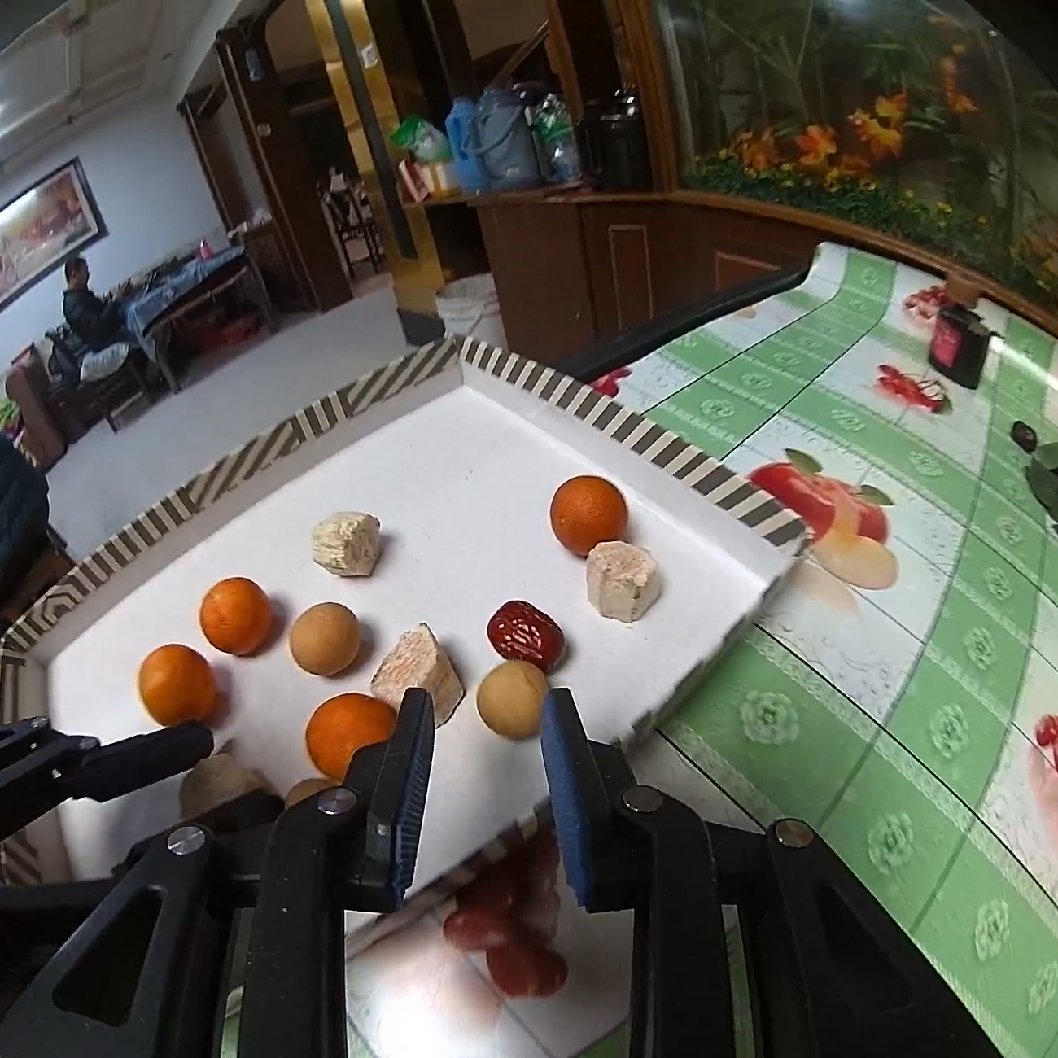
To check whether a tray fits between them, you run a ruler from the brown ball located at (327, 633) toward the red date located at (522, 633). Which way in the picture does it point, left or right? Right.
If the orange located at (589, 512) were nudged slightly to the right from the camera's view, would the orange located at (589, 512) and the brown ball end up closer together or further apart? Further apart.
